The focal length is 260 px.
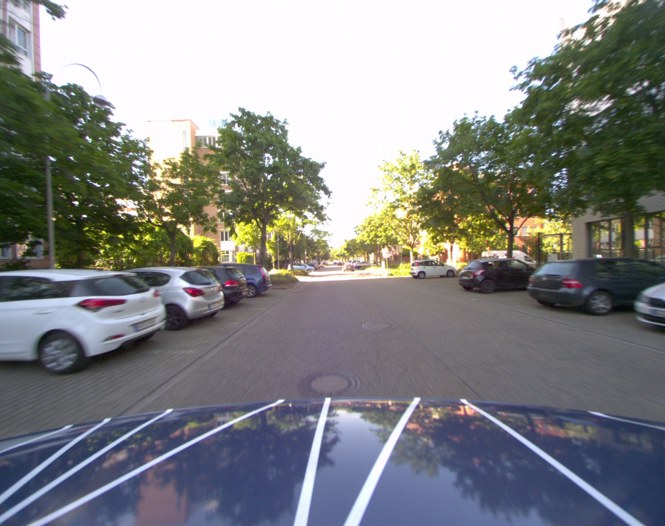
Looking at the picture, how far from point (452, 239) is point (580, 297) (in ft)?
70.5

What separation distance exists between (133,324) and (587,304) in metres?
9.87

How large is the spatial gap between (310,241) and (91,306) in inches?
2831

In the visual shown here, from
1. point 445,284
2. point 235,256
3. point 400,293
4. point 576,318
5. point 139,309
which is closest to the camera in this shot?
point 139,309

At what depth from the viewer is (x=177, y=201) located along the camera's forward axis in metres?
13.6

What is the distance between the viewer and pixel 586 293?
21.8ft

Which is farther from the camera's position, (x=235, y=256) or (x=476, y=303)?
(x=235, y=256)

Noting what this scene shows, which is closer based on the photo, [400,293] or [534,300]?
[534,300]

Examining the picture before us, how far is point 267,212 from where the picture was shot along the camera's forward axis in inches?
771

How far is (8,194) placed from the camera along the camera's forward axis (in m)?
8.95

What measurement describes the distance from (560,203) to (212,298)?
38.8 feet

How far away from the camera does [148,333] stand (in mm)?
4571

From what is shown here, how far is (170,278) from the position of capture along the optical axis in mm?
6212

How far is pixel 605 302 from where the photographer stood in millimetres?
6638

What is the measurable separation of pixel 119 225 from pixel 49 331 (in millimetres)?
13406

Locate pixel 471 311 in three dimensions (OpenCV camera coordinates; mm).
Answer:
(4581, 1601, 8766)

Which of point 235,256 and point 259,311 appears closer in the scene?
point 259,311

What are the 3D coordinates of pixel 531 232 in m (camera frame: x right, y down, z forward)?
(35.69, -5.48, 48.31)

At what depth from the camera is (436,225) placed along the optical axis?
18.2 meters

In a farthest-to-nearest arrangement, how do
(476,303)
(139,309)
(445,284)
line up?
(445,284), (476,303), (139,309)

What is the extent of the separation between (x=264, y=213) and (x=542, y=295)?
15282 millimetres

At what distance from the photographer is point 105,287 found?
4.24m

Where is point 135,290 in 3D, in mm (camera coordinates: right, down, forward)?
(-3650, 506, 4788)
